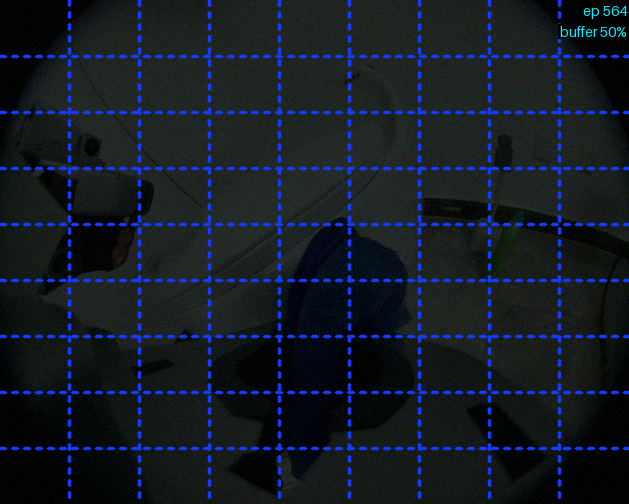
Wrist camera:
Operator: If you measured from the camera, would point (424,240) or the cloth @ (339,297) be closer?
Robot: The cloth @ (339,297)
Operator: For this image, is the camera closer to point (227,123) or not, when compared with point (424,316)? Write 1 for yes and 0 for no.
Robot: 0
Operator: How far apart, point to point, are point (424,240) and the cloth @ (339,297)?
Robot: Approximately 64.5 centimetres
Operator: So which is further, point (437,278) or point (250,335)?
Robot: Point (437,278)
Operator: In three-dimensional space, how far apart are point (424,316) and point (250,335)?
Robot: Approximately 51.6 centimetres
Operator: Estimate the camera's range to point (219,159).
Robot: Approximately 61.0 centimetres
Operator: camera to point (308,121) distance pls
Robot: Approximately 61.8 centimetres
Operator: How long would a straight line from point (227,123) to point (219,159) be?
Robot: Approximately 22.1 centimetres
